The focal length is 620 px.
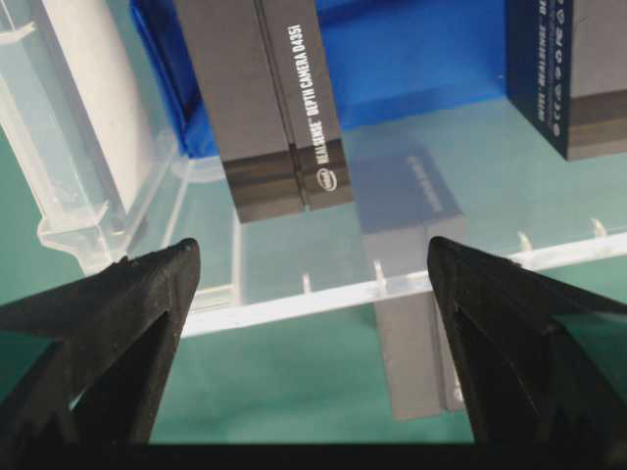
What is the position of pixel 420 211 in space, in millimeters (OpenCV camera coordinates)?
(54, -9, 290)

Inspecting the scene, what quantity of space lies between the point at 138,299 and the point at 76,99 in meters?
0.134

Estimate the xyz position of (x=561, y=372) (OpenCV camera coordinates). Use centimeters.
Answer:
(3.7, 2.0, 8.9)

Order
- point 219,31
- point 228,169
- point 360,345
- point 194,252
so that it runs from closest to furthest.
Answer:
point 194,252
point 219,31
point 228,169
point 360,345

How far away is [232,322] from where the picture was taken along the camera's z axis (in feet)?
0.840

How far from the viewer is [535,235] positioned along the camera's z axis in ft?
0.838

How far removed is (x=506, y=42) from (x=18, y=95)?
9.78 inches

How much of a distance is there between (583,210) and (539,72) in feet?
0.241

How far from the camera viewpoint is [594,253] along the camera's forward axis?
0.808 ft

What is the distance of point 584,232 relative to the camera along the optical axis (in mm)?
251

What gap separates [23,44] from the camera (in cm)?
20.2

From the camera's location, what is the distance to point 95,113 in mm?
246

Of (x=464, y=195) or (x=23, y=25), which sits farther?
(x=464, y=195)

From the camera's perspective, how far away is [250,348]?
47.3 centimetres

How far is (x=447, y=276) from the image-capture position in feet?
0.463

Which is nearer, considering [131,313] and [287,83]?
[131,313]

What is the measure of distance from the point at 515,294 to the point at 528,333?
1.5 cm

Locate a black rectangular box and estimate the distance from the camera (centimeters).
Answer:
[264,108], 26.3 centimeters
